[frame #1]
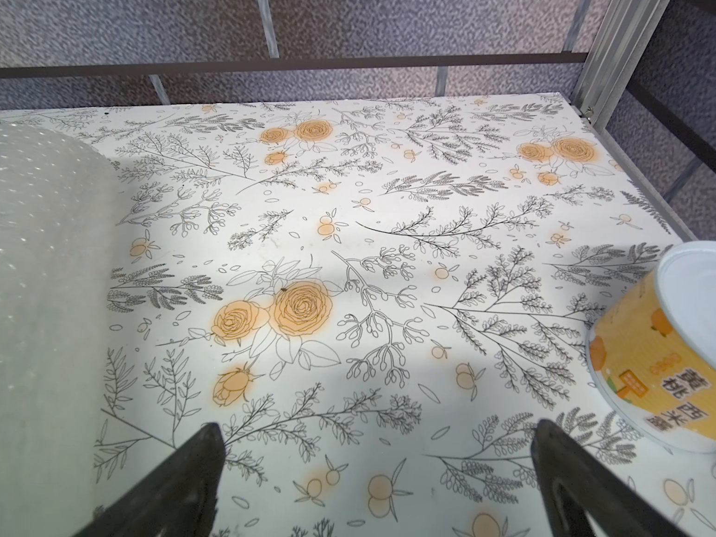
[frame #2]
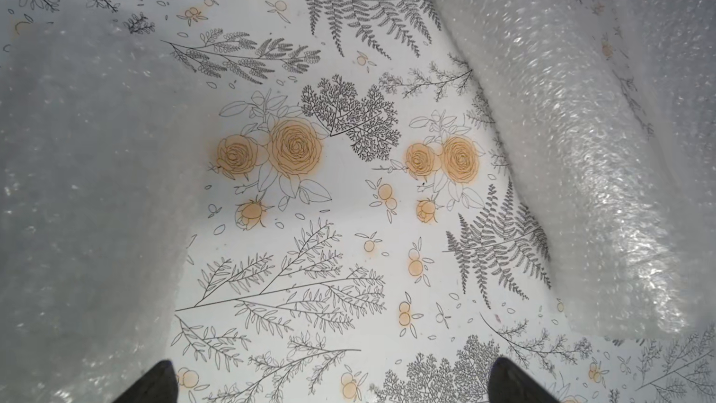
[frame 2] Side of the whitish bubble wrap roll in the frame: right.
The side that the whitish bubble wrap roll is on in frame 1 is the left.
